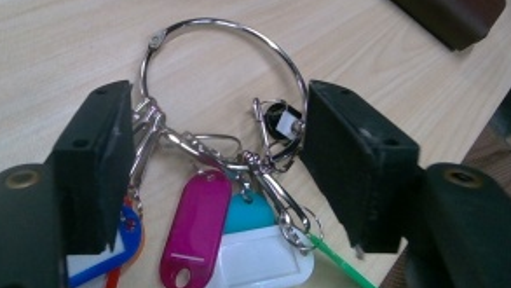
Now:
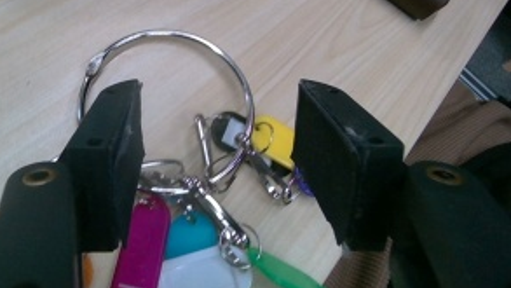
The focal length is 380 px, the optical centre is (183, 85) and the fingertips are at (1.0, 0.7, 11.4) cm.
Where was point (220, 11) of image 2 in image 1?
[273, 13]
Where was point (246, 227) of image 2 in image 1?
[307, 210]
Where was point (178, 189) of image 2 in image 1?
[237, 165]
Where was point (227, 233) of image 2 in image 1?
[286, 214]
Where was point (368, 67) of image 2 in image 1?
[411, 86]
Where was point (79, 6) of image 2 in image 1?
out of view
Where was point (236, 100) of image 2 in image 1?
[289, 94]
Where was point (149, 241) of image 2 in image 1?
[207, 213]
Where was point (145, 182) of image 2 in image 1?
[204, 156]
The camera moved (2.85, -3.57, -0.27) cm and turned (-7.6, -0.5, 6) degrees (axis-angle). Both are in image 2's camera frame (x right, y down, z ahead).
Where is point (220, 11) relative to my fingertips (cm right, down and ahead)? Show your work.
Match in image 1: (273, 13)
Lens distortion: small
Without the rotation = (273, 13) rotated by (7.6, 0.5, -6) degrees = (269, -51)
Disparity in y = -51 - 11 = -62 px
Pixels from centre = -51 - 85 = -136 px
Depth = (focal length × move down - pixels from centre × move ahead) / disparity = (380 × (-3.57) - (-136) × (-0.27)) / (-62) = (-1356.6 - 36.72) / (-62) = -1393.32 / (-62) = 22.5 cm
Right of the camera = (x - centre x) × depth / focal length = (220 - 183) × 22.5 / 380 = 2.2 cm
Down from the camera = (y - centre y) × depth / focal length = (11 - 85) × 22.5 / 380 = -4.4 cm
Offset = (right, down, depth) - fingertips = (2.2, -4.4, 22.5) - (1.0, 0.7, 11.4) = (1.2, -5.1, 11.1) cm
Between the fingers? no
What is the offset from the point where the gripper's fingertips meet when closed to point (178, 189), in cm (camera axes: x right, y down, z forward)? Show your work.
Match in image 1: (237, 165)
Lens distortion: small
Without the rotation = (237, 165) rotated by (7.6, 0.5, -6) degrees = (245, 108)
Disparity in y = 108 - 189 = -81 px
Pixels from centre = 108 - 85 = 23 px
Depth = (focal length × move down - pixels from centre × move ahead) / disparity = (380 × (-3.57) - 23 × (-0.27)) / (-81) = (-1356.6 - (-6.21)) / (-81) = -1350.39 / (-81) = 16.7 cm
Right of the camera = (x - centre x) × depth / focal length = (178 - 183) × 16.7 / 380 = -0.2 cm
Down from the camera = (y - centre y) × depth / focal length = (189 - 85) × 16.7 / 380 = 4.6 cm
Offset = (right, down, depth) - fingertips = (-0.2, 4.6, 16.7) - (1.0, 0.7, 11.4) = (-1.2, 3.9, 5.3) cm
Between the fingers? no
